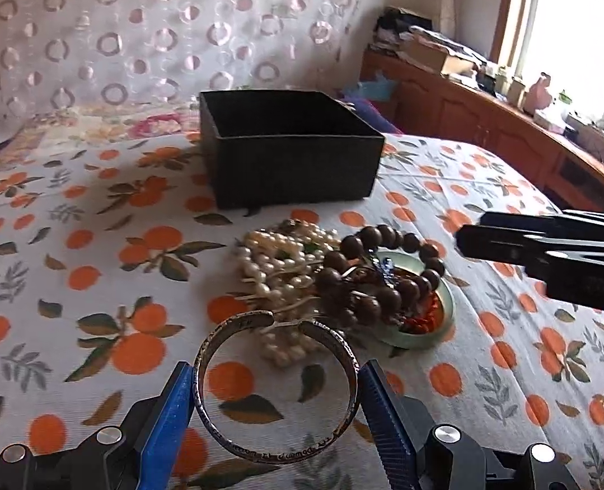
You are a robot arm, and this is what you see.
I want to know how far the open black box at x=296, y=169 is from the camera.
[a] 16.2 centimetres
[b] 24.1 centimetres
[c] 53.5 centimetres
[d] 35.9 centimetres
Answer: [b] 24.1 centimetres
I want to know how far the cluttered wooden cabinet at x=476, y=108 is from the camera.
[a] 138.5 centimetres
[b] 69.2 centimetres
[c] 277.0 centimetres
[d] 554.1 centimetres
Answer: [a] 138.5 centimetres
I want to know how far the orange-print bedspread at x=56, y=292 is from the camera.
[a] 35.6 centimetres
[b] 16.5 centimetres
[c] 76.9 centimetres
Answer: [b] 16.5 centimetres
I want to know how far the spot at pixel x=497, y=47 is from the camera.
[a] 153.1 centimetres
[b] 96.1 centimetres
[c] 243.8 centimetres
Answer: [a] 153.1 centimetres
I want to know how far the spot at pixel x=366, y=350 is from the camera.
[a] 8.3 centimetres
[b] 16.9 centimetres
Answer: [b] 16.9 centimetres
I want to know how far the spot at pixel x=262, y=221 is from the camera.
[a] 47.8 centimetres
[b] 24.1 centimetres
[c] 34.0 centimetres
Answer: [b] 24.1 centimetres
